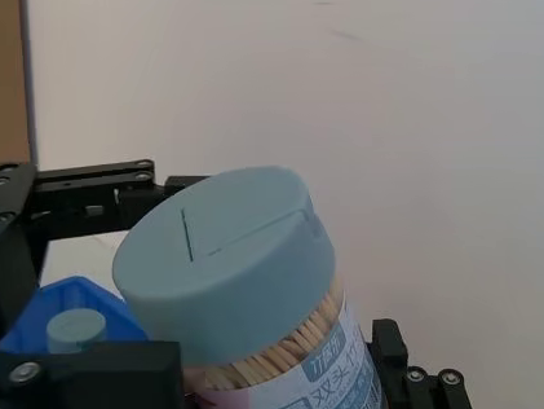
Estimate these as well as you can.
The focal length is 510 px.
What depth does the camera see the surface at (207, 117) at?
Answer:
That's 21.5 in.
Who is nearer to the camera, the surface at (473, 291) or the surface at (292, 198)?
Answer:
Looks like the surface at (292, 198).
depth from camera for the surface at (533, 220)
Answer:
I'd estimate 13.8 in.
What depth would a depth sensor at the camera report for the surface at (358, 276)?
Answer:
It's 18.2 in away.
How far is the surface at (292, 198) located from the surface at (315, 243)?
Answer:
0.5 in
